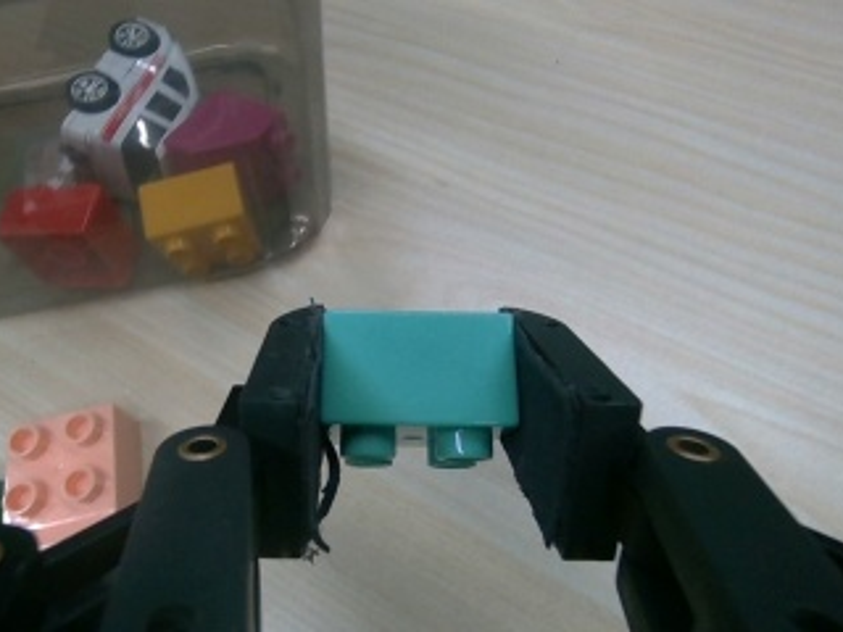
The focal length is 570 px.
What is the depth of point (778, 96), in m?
0.234
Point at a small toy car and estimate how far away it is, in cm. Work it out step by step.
Location: (133, 98)
Endpoints: (81, 166), (177, 48)
Apparent size = √((177 - 81)² + (166 - 48)²) = 152 px
Actual size ≈ 5.5 cm
Distance = focal length × actual size / apparent size = 570 × 5.5 / 152 = 20.6 cm
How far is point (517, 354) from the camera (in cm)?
9.0
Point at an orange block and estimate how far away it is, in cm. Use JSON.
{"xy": [75, 462], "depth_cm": 16.1}
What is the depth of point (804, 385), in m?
0.178
